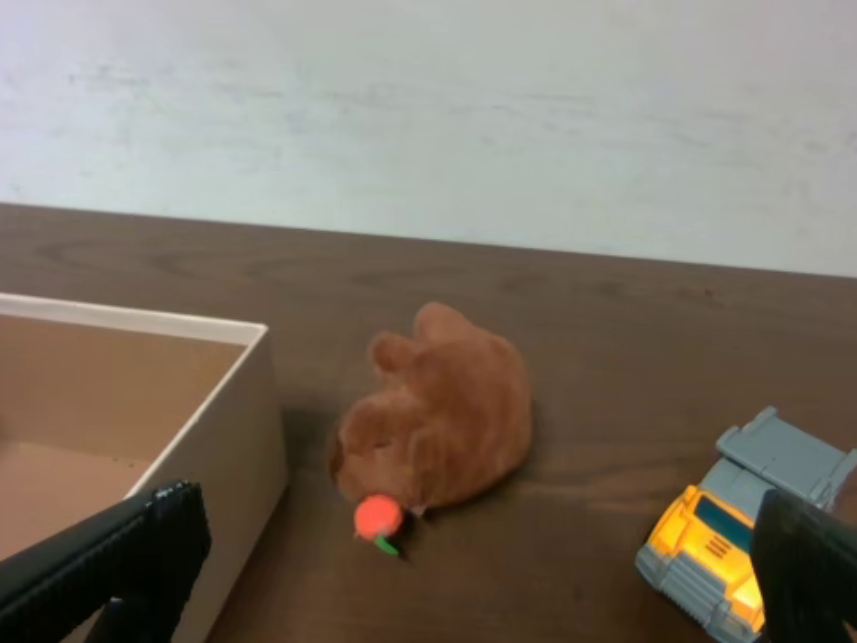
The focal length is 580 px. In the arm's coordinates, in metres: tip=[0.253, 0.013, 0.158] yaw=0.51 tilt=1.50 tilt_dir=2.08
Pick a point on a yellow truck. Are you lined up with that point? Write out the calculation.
Yellow truck: at (693, 559)
Going straight down, the gripper lands: below the image
Gap right in the image ≈ 0.094 m
Gap up in the image ≈ 0.101 m
Image right, in the arm's axes = (cos(yaw), sin(yaw)) = (cos(0.51), sin(0.51)) = (0.873, 0.488)
Image up, in the arm's axes = (-sin(yaw), cos(yaw)) = (-0.488, 0.873)
Move = gap right × image right + gap up × image up = 0.094 × (0.873, 0.488) + 0.101 × (-0.488, 0.873) = (0.033, 0.134) m
Target = tip + move = (0.253, 0.013) + (0.033, 0.134) = (0.286, 0.147) m
Length of the move = √(0.033² + 0.134²) = 0.138 m
Lined up (within 0.02 m)? 0.138 ≥ 0.02, so no
